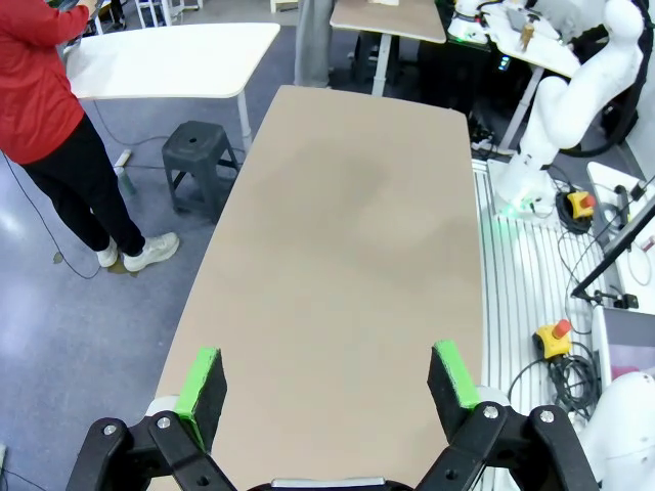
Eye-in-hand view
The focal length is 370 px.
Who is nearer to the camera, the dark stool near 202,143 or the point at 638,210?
The point at 638,210.
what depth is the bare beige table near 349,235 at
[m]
0.81m.
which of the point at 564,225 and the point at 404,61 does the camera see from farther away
The point at 404,61.
